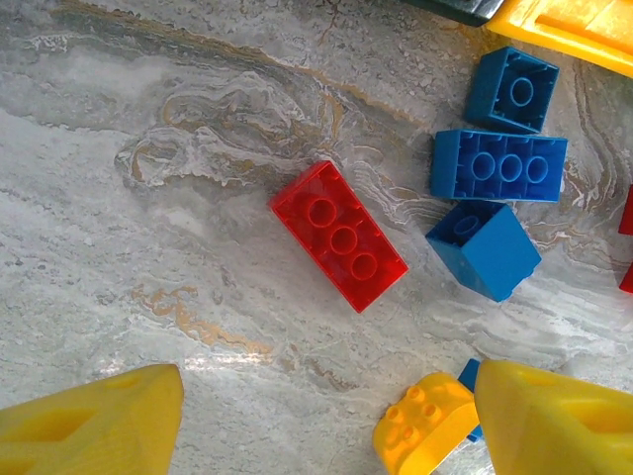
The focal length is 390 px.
Toward the red lego at (317, 207), does the small curved yellow brick at (418, 430) need to move up or down in the image? up
Would a person carrying the red lego at (317, 207) over to the small curved yellow brick at (418, 430) have to move it toward the right or the left side of the photo? right
The blue brick at (487, 165) stays put; if you carried the red lego at (317, 207) there, would you move it right or left across the image? right
In the photo, compared with the blue brick at (487, 165), is the small curved yellow brick at (418, 430) down or up? down
